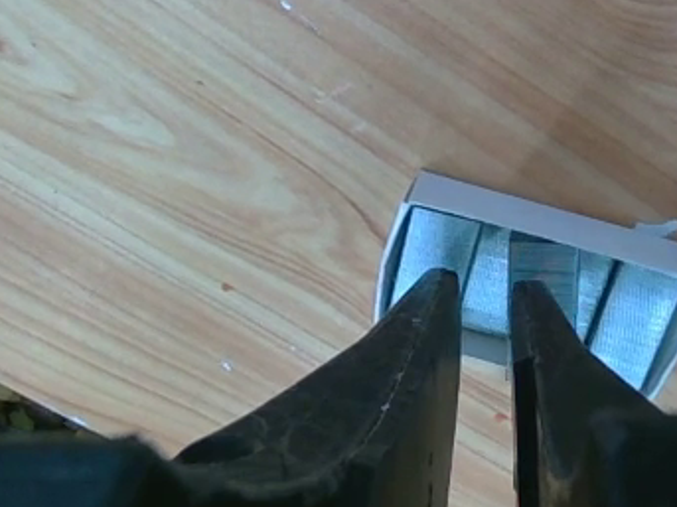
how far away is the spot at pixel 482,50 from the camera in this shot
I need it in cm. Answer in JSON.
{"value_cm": 14.4}
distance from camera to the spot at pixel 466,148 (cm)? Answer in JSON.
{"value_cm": 15.4}
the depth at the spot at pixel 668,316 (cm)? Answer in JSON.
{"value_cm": 14.6}
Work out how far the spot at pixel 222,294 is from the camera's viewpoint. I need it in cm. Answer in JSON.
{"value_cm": 18.7}
